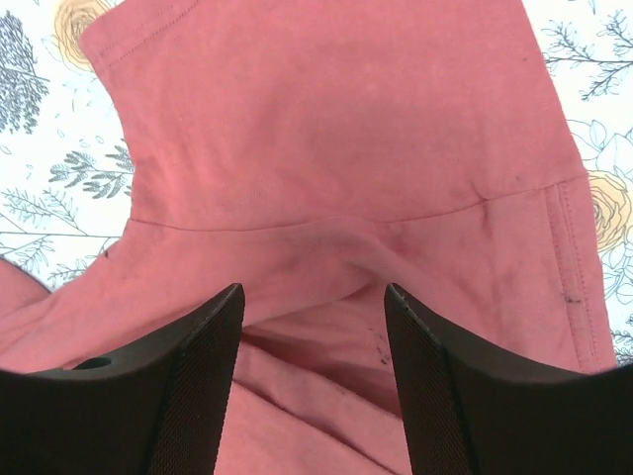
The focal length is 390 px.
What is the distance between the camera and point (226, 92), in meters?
0.19
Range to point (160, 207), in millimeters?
212
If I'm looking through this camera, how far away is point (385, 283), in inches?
8
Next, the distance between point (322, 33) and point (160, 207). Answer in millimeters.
122
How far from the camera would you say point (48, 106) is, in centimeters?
21
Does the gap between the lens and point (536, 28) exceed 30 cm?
No.
